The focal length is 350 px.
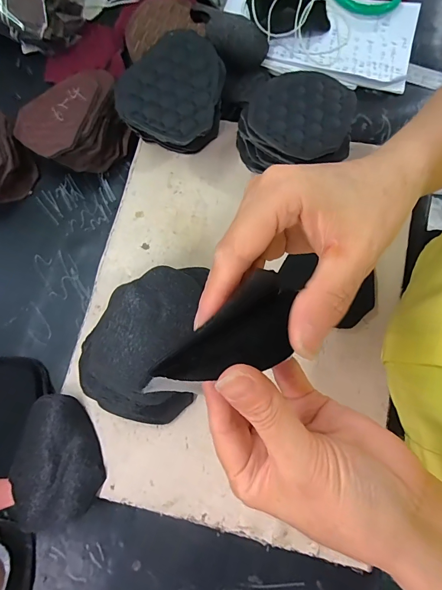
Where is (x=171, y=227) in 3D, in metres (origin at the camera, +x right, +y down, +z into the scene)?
(-0.052, -0.071, 0.361)

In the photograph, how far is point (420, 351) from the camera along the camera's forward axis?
0.812 feet

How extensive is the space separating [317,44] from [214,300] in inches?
16.79

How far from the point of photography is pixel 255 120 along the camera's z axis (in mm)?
311

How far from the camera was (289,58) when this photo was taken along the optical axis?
1.361ft

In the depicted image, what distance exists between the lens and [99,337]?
0.297 metres

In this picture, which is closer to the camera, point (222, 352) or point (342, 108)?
point (222, 352)

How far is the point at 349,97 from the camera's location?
0.323 metres

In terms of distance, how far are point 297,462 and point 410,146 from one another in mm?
175

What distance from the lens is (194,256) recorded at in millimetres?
351

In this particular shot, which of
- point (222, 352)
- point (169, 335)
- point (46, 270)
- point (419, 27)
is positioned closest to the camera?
point (222, 352)

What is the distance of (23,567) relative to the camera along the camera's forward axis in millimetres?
302

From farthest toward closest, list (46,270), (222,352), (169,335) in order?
(46,270) → (169,335) → (222,352)

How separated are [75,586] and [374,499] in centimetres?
30.7

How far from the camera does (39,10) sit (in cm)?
41.6

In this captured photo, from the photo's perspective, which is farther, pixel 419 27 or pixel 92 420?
pixel 419 27

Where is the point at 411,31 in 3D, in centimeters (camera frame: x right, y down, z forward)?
(24.2, -33.3, 43.9)

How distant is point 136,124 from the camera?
32.8 cm

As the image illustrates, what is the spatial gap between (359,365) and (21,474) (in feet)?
1.047

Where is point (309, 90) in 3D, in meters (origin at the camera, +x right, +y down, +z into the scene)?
(0.083, -0.193, 0.326)

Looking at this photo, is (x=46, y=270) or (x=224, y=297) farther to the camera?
(x=46, y=270)

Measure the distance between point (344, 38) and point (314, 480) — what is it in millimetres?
500

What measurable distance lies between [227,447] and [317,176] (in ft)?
0.443
